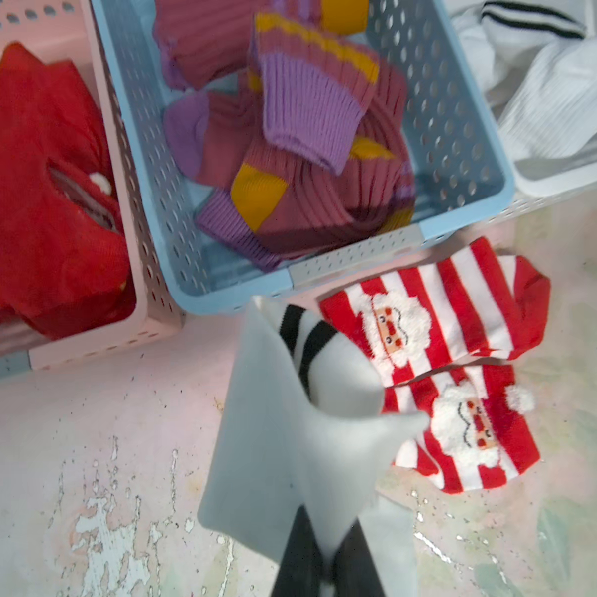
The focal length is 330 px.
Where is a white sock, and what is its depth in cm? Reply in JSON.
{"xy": [576, 88], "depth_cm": 21.7}
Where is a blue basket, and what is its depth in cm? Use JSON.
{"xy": [463, 170], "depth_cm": 23.1}
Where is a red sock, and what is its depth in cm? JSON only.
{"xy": [473, 450], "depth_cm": 23.7}
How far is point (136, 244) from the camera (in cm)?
18.7
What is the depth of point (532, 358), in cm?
27.0
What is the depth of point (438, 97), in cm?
23.2
